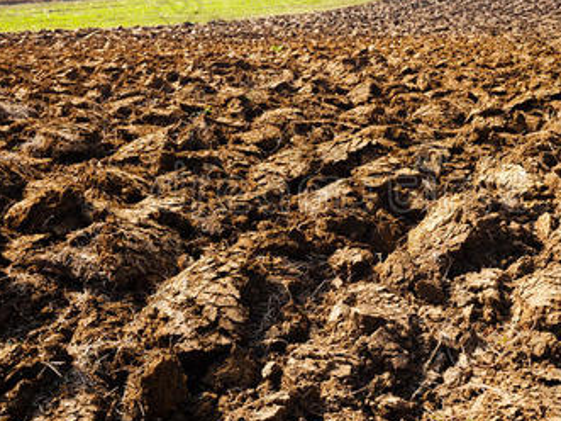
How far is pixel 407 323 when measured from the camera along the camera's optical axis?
160 inches

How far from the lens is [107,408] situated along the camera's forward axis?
359 centimetres

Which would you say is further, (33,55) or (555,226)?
(33,55)

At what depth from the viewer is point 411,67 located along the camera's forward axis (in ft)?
35.4

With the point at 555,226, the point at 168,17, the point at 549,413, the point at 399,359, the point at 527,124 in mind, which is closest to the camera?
the point at 549,413

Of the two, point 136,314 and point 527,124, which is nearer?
point 136,314

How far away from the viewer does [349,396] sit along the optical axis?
11.8 ft

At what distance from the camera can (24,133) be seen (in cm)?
743

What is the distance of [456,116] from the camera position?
25.2 feet

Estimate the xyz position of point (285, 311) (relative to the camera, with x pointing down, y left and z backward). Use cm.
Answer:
(82, -6, -433)

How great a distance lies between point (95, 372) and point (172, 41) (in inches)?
592

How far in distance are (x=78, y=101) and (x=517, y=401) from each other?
25.5 ft

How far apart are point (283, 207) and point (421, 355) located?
7.90 ft

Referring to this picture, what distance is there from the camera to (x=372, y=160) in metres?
6.42

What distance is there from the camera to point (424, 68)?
35.0 ft

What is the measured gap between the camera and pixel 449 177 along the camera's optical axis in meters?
6.04

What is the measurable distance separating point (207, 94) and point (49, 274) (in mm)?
5296

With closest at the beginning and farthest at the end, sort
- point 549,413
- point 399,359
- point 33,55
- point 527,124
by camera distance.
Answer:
1. point 549,413
2. point 399,359
3. point 527,124
4. point 33,55

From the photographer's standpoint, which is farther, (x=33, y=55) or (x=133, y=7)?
(x=133, y=7)

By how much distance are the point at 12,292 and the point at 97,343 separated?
0.97m

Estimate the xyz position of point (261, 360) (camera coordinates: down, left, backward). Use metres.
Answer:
(1.11, 0.12, -3.97)

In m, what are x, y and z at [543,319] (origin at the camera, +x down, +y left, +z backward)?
(0.86, -2.06, -3.86)

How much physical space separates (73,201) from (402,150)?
12.8 ft
